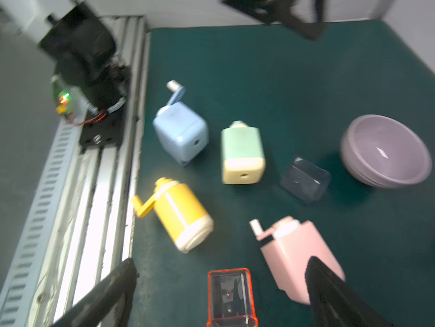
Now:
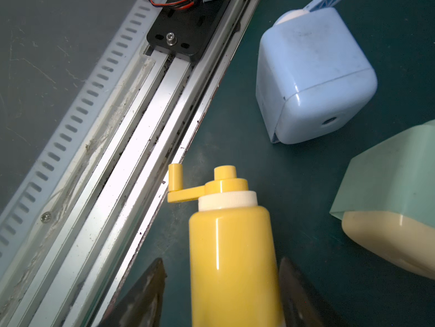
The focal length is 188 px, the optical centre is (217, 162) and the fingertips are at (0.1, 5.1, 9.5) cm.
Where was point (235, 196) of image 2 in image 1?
[169, 184]
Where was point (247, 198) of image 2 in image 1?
[175, 182]
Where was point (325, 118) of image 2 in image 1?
[194, 141]
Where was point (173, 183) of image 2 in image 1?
[136, 205]
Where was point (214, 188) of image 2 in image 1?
[158, 188]
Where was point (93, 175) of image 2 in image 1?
[71, 248]
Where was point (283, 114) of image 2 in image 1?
[177, 148]
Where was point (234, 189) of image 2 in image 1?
[168, 182]
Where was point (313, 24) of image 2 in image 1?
[173, 110]
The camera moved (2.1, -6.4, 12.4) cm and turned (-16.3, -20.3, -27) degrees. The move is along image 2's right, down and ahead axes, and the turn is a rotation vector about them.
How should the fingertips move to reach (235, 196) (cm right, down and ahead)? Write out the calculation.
Same point in image 1: (169, 184)
Lens distortion: small
Corrected for the turn = (169, 184) rotated by (16.3, 20.3, 27) degrees = (242, 123)
Disparity in y = 123 − 196 = -73 px
Pixels from centre = 123 − 162 = -39 px
Depth = (focal length × move down − pixels from centre × move ahead) ÷ disparity = (188 × (-6.4) − (-39) × 12.4) ÷ (-73) = (-1203.2 − (-483.6)) ÷ (-73) = -719.6 ÷ (-73) = 9.9 cm
Right of the camera = (x − centre x) × depth ÷ focal length = (235 − 217) × 9.9 ÷ 188 = 0.9 cm
Down from the camera = (y − centre y) × depth ÷ focal length = (196 − 162) × 9.9 ÷ 188 = 1.8 cm
From the fingertips = (right, down, depth) − fingertips = (0.9, 1.8, 9.9) − (0.1, 5.1, 9.5) = (0.8, -3.3, 0.4) cm
Between the fingers? no
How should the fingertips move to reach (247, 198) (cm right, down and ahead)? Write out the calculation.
Same point in image 1: (175, 182)
Lens distortion: small
Corrected for the turn = (175, 182) rotated by (16.3, 20.3, 27) degrees = (248, 124)
Disparity in y = 124 − 198 = -74 px
Pixels from centre = 124 − 162 = -38 px
Depth = (focal length × move down − pixels from centre × move ahead) ÷ disparity = (188 × (-6.4) − (-38) × 12.4) ÷ (-74) = (-1203.2 − (-471.2)) ÷ (-74) = -732 ÷ (-74) = 9.9 cm
Right of the camera = (x − centre x) × depth ÷ focal length = (247 − 217) × 9.9 ÷ 188 = 1.6 cm
Down from the camera = (y − centre y) × depth ÷ focal length = (198 − 162) × 9.9 ÷ 188 = 1.9 cm
From the fingertips = (right, down, depth) − fingertips = (1.6, 1.9, 9.9) − (0.1, 5.1, 9.5) = (1.5, -3.2, 0.4) cm
Between the fingers? no
